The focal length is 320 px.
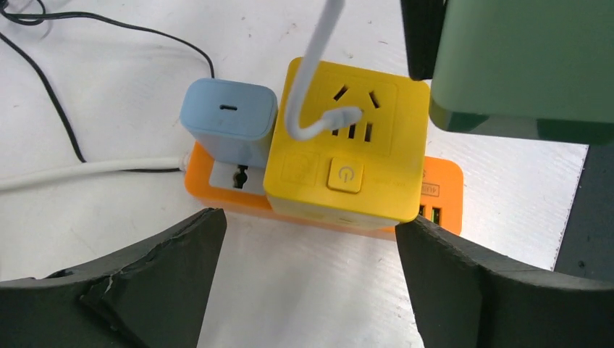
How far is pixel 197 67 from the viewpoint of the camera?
0.736 ft

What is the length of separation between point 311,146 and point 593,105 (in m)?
0.085

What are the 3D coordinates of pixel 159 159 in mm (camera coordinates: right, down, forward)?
(-99, -11, 205)

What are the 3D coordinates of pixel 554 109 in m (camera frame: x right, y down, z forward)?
(0.050, -0.014, 0.064)

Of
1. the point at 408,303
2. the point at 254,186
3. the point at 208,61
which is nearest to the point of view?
the point at 254,186

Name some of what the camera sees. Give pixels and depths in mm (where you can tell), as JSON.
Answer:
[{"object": "blue charger", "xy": [230, 119], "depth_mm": 136}, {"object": "yellow socket cube", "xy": [347, 145], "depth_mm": 125}, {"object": "orange power strip", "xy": [443, 190], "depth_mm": 174}, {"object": "plug", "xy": [521, 65]}]

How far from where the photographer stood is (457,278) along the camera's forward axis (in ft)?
0.278

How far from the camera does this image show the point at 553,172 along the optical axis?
23.4cm

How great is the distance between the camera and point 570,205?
225 mm

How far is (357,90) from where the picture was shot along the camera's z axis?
128 mm

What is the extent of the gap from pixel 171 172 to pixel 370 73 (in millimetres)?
153

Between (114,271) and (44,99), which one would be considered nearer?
(114,271)

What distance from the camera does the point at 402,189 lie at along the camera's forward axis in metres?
0.121

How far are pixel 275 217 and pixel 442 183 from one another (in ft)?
0.323

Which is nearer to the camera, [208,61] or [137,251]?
[137,251]

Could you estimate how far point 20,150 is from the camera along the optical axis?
205mm

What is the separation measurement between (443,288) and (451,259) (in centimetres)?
1.1

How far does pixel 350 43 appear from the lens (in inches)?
9.23
